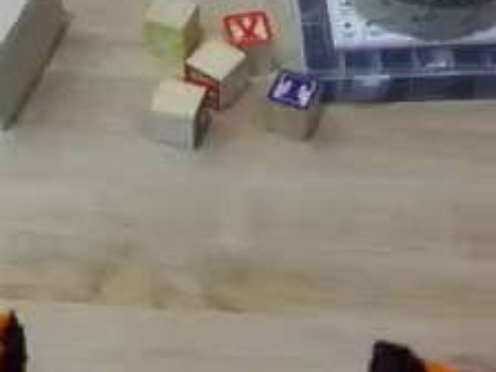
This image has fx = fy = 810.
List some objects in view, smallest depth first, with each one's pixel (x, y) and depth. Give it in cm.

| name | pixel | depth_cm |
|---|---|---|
| wooden letter block | [178, 114] | 50.9 |
| wooden letter block | [293, 102] | 51.2 |
| wooden letter block | [218, 67] | 52.7 |
| wooden letter block | [251, 32] | 54.4 |

